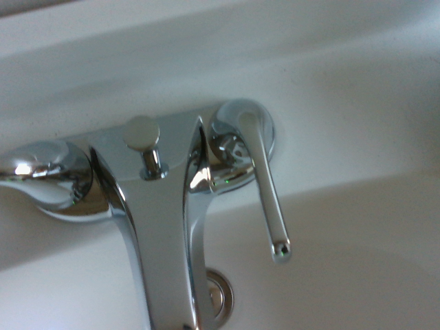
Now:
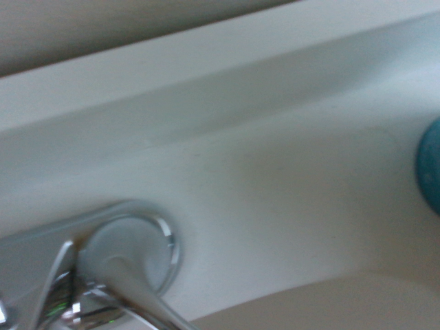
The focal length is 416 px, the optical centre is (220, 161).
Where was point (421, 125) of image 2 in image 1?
out of view
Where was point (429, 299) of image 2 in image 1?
out of view
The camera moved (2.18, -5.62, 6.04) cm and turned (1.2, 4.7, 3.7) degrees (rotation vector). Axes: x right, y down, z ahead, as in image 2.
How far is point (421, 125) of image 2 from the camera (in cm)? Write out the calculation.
Same point in image 1: out of view, so can't triangulate
Estimated depth ≈ 23.4 cm
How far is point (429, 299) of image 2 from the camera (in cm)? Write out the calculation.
Same point in image 1: out of view, so can't triangulate
Estimated depth ≈ 21.8 cm
